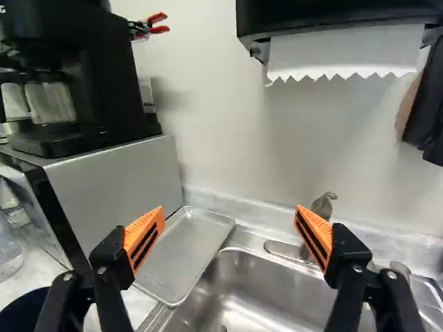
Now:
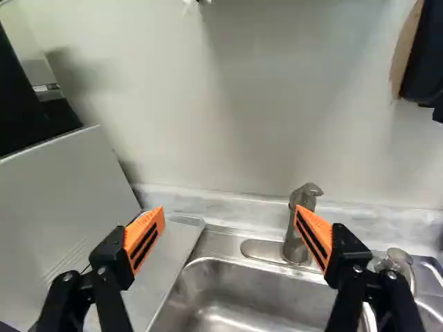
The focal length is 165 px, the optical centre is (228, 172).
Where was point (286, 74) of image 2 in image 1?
[318, 116]
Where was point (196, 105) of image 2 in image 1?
[247, 129]
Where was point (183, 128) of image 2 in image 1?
[232, 144]
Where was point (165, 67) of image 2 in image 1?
[230, 101]
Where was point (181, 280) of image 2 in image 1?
[215, 260]
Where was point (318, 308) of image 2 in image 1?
[327, 306]
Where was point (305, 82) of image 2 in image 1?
[331, 123]
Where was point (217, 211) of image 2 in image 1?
[246, 214]
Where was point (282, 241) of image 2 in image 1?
[300, 245]
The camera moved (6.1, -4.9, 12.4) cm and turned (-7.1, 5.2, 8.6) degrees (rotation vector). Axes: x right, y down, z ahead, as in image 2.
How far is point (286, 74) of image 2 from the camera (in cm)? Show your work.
Match in image 1: (318, 116)
Lens distortion: small
Without the rotation = (318, 116) rotated by (7.1, -5.2, -8.6) degrees = (293, 83)
Disparity in y = 83 − 74 = 9 px, too small to triangulate
Depth ≈ 30.6 cm
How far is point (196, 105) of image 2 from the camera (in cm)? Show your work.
Match in image 1: (247, 129)
Lens distortion: small
Without the rotation = (247, 129) rotated by (7.1, -5.2, -8.6) degrees = (224, 105)
Disparity in x = 224 − 196 = 28 px
Pixels from centre = 224 − 228 = -4 px
Depth = (focal length × move right − pixels from centre × move ahead) ÷ disparity = (165 × 6.1 − (-4) × 12.4) ÷ 28 = (1006.5 − (-49.6)) ÷ 28 = 1056.1 ÷ 28 = 37.7 cm
